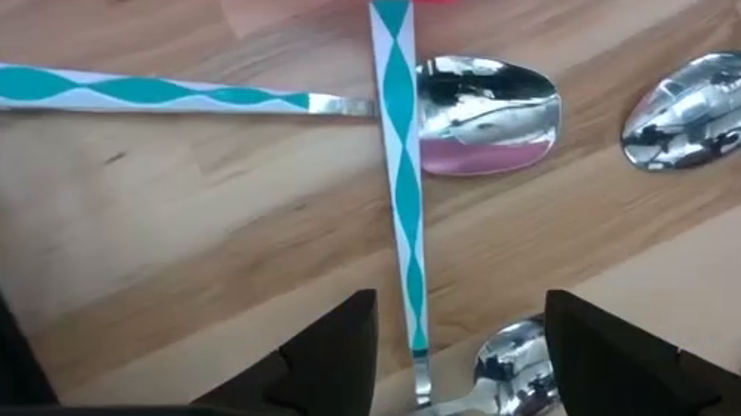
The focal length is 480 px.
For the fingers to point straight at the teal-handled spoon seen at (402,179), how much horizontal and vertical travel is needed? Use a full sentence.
To line the gripper up with the teal-handled spoon seen at (402,179), it should move 16 mm to the left and 15 mm up.

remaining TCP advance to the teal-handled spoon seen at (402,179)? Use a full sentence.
Only counting the approach direction, the teal-handled spoon seen at (402,179) is forward of the fingertip plane by 62 mm.

